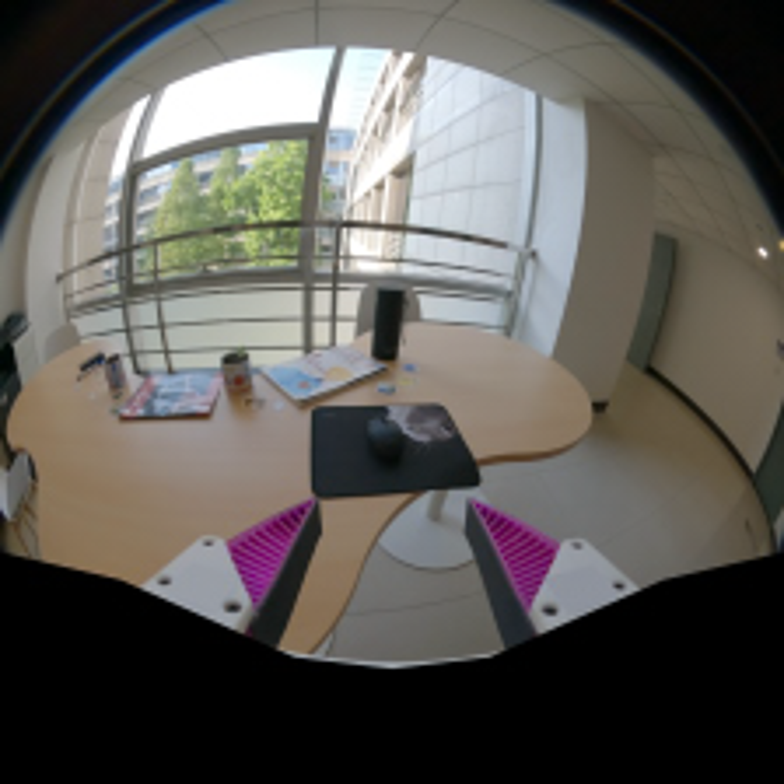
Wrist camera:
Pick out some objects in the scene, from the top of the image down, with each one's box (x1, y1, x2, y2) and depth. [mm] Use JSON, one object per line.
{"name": "gray chair", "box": [357, 280, 420, 336], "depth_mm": 1639}
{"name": "black cylindrical speaker", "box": [371, 287, 406, 360], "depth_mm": 816}
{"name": "open magazine", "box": [262, 346, 385, 402], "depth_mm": 749}
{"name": "tin can", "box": [220, 354, 252, 392], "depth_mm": 627}
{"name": "colorful magazine", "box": [119, 374, 224, 420], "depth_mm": 593}
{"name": "black mouse pad", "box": [312, 402, 480, 497], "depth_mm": 556}
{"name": "black computer mouse", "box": [368, 416, 406, 462], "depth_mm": 537}

